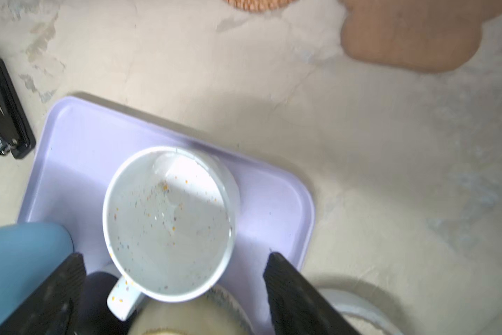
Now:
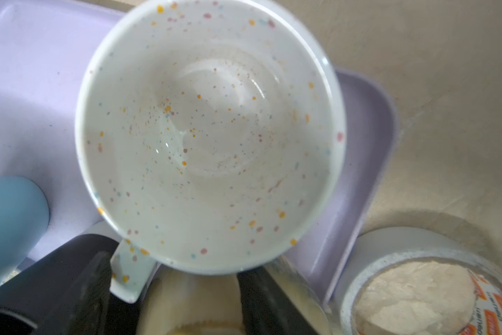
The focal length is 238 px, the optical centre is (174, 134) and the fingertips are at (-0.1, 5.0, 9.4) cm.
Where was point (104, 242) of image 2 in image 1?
[110, 277]
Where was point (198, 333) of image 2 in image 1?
out of view
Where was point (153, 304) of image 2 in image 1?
[137, 321]
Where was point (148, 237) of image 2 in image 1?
[136, 275]
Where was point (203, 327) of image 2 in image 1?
[162, 332]
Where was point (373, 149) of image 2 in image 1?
[302, 224]
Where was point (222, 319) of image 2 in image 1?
[173, 327]
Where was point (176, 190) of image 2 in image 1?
[162, 247]
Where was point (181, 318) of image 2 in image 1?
[149, 327]
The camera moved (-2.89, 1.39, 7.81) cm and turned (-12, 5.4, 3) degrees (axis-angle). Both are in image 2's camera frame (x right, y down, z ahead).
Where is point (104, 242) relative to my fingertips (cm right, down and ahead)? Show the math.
Same point in image 1: (110, 277)
Lens distortion: small, but non-square pixels can throw off triangulation
Depth ≈ 15.5 cm
Right of the camera ≈ -4.6 cm
Down from the camera ≈ 6.7 cm
From the fingertips = (right, down, depth) − fingertips = (-4.6, 6.7, 15.5) − (-0.1, 5.0, 9.4) = (-4.5, 1.7, 6.1) cm
Would the fingertips close on that exact spot? no
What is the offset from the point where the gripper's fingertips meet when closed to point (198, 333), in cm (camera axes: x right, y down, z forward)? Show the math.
Same point in image 1: out of view, so can't triangulate
Depth ≈ 9.1 cm
Right of the camera ≈ 0.9 cm
Down from the camera ≈ 7.1 cm
From the fingertips = (right, down, depth) − fingertips = (0.9, 7.1, 9.1) − (-0.1, 5.0, 9.4) = (1.0, 2.1, -0.3) cm
Would the fingertips close on that exact spot? maybe
